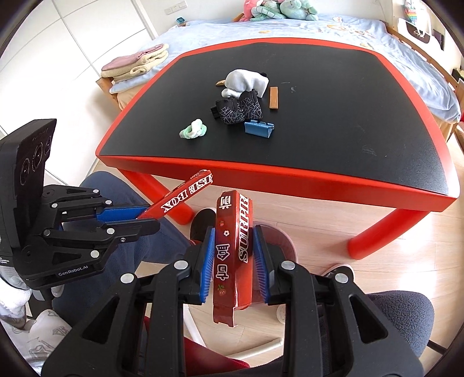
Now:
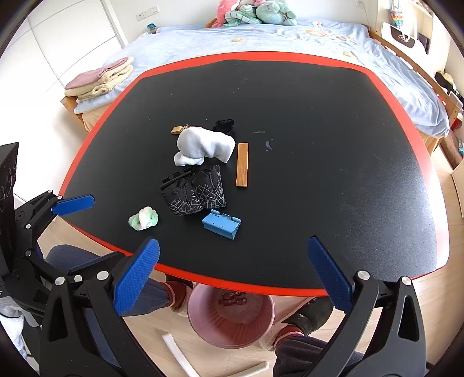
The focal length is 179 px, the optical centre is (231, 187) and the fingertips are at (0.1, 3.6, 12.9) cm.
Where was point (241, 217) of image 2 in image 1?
[274, 124]
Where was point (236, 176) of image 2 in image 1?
[269, 103]
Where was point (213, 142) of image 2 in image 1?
[253, 78]
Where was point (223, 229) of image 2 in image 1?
[260, 129]
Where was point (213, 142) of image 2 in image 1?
[252, 78]
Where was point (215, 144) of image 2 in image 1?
[255, 79]
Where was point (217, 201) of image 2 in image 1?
[256, 111]
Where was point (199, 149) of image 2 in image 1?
[242, 82]
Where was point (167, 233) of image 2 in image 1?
[213, 140]
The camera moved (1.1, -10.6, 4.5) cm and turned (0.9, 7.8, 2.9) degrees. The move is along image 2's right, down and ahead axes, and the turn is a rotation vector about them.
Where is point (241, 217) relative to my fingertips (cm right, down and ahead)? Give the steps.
In image 1: (274, 124)
Lens distortion: small
Without the rotation = (274, 124) rotated by (-0.9, -7.8, -2.9) degrees = (246, 127)
Disparity in y = 127 - 217 = -90 px
Pixels from centre = 127 - 187 = -60 px
Depth = (focal length * move down - pixels from centre * move ahead) / disparity = (179 * (-10.6) - (-60) * 4.5) / (-90) = (-1897.4 - (-270)) / (-90) = -1627.4 / (-90) = 18.1 cm
Right of the camera = (x - centre x) * depth / focal length = (241 - 231) * 18.1 / 179 = 1.0 cm
Down from the camera = (y - centre y) * depth / focal length = (217 - 187) * 18.1 / 179 = 3.0 cm
Offset = (right, down, depth) - fingertips = (1.0, 3.0, 18.1) - (0.1, 3.6, 12.9) = (0.9, -0.6, 5.2) cm
If I closed now, would that point be between the fingertips? no
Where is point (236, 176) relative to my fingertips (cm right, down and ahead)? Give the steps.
In image 1: (269, 103)
Lens distortion: too large to triangulate
Estimated depth ≈ 19.9 cm
Right of the camera = (x - centre x) * depth / focal length = (236 - 231) * 19.9 / 179 = 0.6 cm
Down from the camera = (y - centre y) * depth / focal length = (176 - 187) * 19.9 / 179 = -1.2 cm
Offset = (right, down, depth) - fingertips = (0.6, -1.2, 19.9) - (0.1, 3.6, 12.9) = (0.5, -4.8, 7.0) cm
If I closed now, would that point be between the fingertips? no
